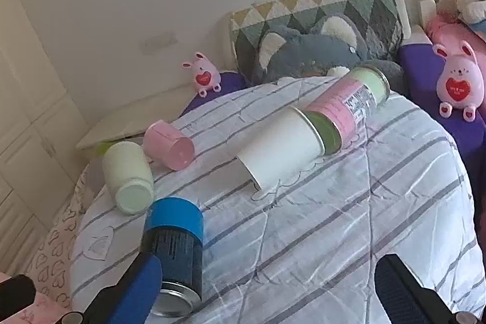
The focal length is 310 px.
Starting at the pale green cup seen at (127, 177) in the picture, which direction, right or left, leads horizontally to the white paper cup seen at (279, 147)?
right
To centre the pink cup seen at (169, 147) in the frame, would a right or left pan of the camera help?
left
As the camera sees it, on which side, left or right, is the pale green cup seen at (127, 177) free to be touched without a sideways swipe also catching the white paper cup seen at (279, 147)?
left
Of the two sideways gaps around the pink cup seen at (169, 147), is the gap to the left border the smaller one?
yes
